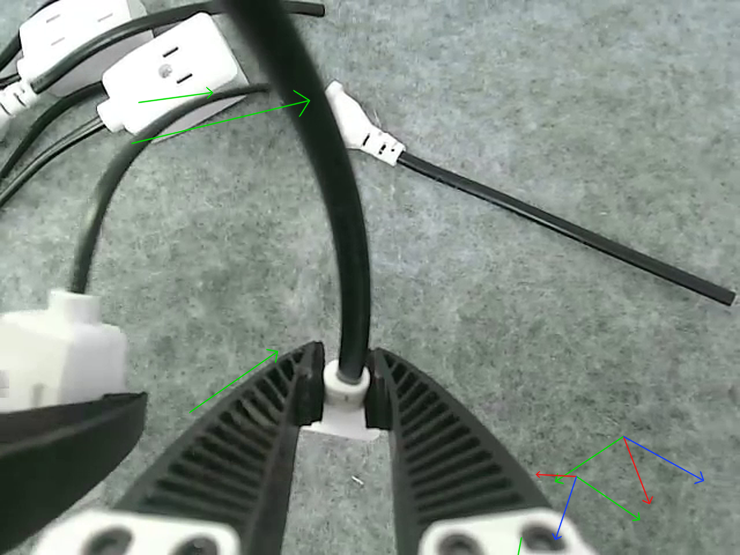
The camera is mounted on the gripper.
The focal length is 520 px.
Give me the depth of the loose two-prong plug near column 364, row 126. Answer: 8.4in.
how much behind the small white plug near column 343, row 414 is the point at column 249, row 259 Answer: Just about 3.5in.
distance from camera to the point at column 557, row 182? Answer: Its depth is about 8.4in.
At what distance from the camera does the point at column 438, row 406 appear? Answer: Close to 4.2in.
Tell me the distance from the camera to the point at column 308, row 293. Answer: About 8.2in from the camera.
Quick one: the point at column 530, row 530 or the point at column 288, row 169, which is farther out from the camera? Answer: I think the point at column 288, row 169.
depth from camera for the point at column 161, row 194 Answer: 9.0in or so.
